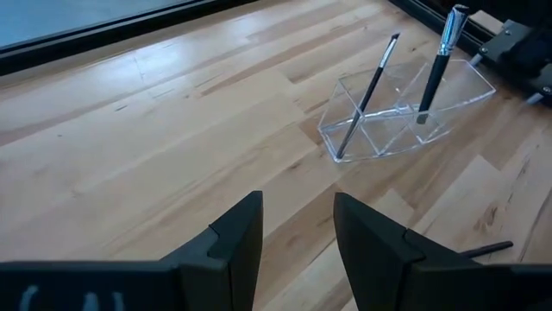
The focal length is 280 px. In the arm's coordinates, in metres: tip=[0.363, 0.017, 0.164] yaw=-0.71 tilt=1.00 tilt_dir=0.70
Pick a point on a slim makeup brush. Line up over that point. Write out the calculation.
Slim makeup brush: pixel (376, 79)
Where the gripper would land: (246, 289)
Error right in the picture: about 0.114 m
Error up in the picture: about 0.194 m
Picture right, in the arm's axes = (cos(yaw), sin(yaw)) = (cos(-0.71), sin(-0.71)) = (0.758, -0.652)
Picture up, in the arm's axes = (-sin(yaw), cos(yaw)) = (0.652, 0.758)
Move = error right * picture right + error up * picture up = 0.114 * (0.758, -0.652) + 0.194 * (0.652, 0.758) = (0.213, 0.073) m
Goal = tip + move = (0.363, 0.017) + (0.213, 0.073) = (0.576, 0.090) m
Length of the move = sqrt(0.213^2 + 0.073^2) = 0.225 m
Lined up before moving (within 0.02 m)? 0.225 >= 0.02, so no
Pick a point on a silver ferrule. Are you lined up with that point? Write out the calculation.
Silver ferrule: pixel (459, 15)
Where the gripper would land: (246, 289)
Error right in the picture: about 0.153 m
Error up in the picture: about 0.196 m
Picture right, in the arm's axes = (cos(yaw), sin(yaw)) = (cos(-0.71), sin(-0.71)) = (0.758, -0.652)
Picture up, in the arm's axes = (-sin(yaw), cos(yaw)) = (0.652, 0.758)
Move = error right * picture right + error up * picture up = 0.153 * (0.758, -0.652) + 0.196 * (0.652, 0.758) = (0.244, 0.049) m
Goal = tip + move = (0.363, 0.017) + (0.244, 0.049) = (0.607, 0.066) m
Length of the move = sqrt(0.244^2 + 0.049^2) = 0.249 m
Lined up (within 0.02 m)? 0.249 >= 0.02, so no
